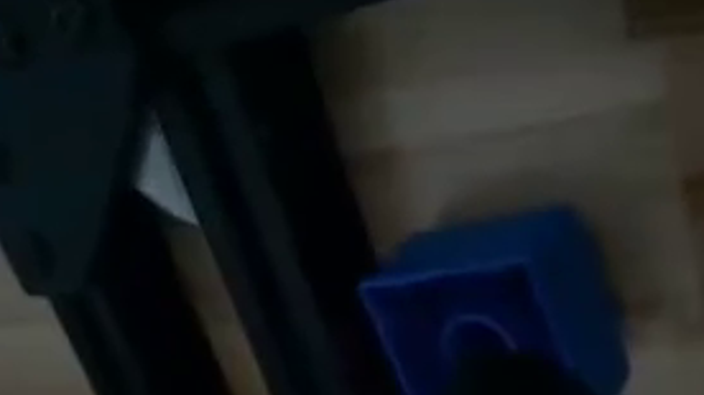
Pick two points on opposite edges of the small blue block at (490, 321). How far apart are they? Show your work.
Real size ≈ 3.9 cm
Opposite edges: (381, 343), (616, 296)
Apparent size = sqrt((616 - 381)^2 + (343 - 296)^2) = 240 px
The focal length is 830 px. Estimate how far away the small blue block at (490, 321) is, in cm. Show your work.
Depth = focal length * real size / apparent size = 830 * 3.9 / 240 = 13.5 cm
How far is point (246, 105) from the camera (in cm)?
13.1
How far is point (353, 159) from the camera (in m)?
0.15
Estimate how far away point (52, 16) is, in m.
0.13
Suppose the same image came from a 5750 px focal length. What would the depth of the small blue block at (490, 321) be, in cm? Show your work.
Depth = focal length * real size / apparent size = 5750 * 3.9 / 240 = 93.4 cm
